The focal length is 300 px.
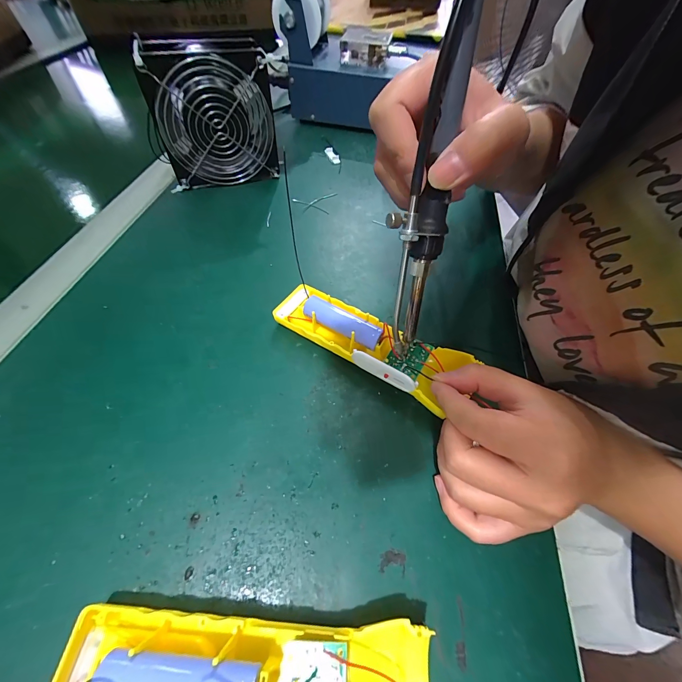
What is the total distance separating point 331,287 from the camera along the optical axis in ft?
0.94

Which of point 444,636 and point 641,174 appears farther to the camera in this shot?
point 641,174

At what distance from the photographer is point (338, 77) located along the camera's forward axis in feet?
1.35

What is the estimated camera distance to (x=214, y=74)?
28.4 centimetres

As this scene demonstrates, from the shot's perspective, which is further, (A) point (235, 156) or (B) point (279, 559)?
(A) point (235, 156)

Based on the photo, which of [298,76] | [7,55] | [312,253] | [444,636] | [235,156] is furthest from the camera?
[7,55]

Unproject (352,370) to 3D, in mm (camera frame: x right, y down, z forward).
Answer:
(9, 24, 239)

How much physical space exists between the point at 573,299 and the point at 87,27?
970 millimetres

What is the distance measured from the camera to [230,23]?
667mm

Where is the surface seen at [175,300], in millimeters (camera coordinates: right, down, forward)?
(-148, -36, 267)

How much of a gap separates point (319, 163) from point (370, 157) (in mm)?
73

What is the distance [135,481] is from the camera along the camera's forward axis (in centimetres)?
18.6

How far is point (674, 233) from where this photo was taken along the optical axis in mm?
171

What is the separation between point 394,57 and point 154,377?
50.9 centimetres

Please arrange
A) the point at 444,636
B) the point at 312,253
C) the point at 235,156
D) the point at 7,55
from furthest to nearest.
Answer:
the point at 7,55
the point at 235,156
the point at 312,253
the point at 444,636

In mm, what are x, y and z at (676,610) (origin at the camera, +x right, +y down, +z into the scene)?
(266, 214, 237)

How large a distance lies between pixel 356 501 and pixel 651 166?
0.26m

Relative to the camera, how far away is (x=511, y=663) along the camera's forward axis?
0.15 metres

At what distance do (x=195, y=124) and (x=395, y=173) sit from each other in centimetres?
26.9

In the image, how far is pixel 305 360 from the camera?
0.795 feet

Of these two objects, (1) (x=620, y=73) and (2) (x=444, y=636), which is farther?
(1) (x=620, y=73)

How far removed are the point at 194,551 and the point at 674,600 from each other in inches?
14.48

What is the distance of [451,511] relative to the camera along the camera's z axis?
178 mm
